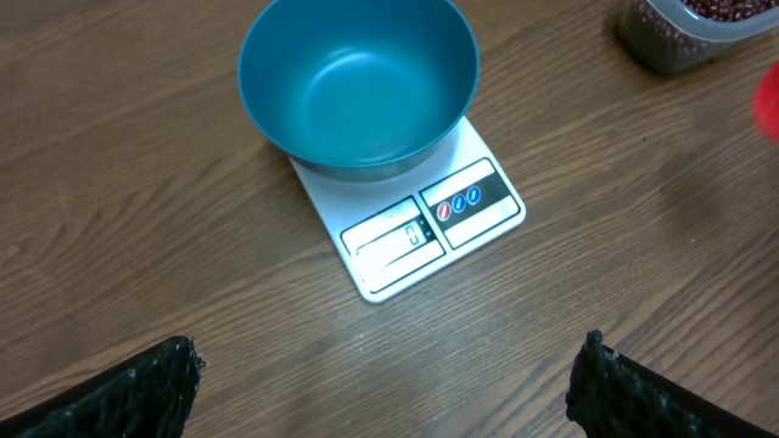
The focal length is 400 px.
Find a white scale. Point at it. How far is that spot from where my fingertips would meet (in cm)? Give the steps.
Where the fingertips would meet: pixel (386, 359), depth ~ 9.5 cm
White scale: pixel (409, 220), depth ~ 31.9 cm
Ahead = object depth - fingertip depth = 31.9 - 9.5 = 22.4 cm
Right of the fingertips ~ 1.6 cm
Down from the fingertips ~ -3.3 cm
Total distance = sqrt(ahead**2 + right**2 + down**2) = sqrt(22.4**2 + 1.6**2 + (-3.3)**2) = 22.7 cm
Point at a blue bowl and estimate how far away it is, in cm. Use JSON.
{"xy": [358, 67], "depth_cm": 34.4}
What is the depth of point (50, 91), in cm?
39.4
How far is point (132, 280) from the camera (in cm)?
32.6
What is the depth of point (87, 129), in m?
0.378
